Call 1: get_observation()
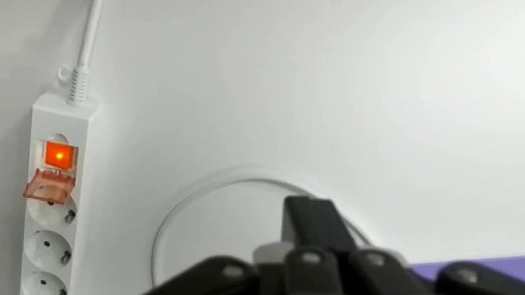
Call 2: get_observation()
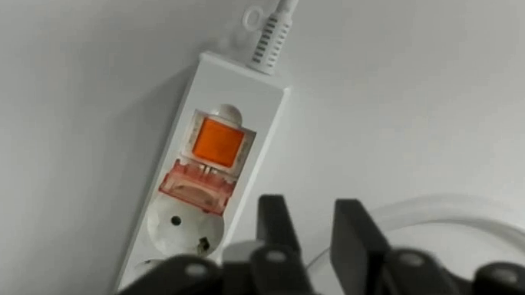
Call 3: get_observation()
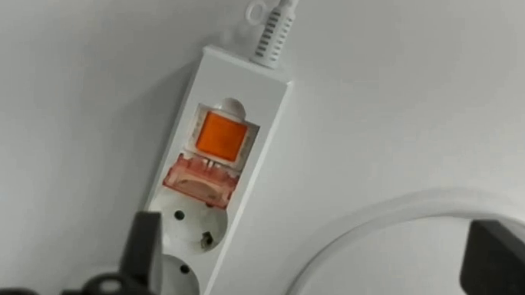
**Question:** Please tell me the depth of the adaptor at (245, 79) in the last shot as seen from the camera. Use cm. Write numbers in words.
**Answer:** twenty-eight centimetres

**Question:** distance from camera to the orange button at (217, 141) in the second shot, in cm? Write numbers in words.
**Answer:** twenty-nine centimetres

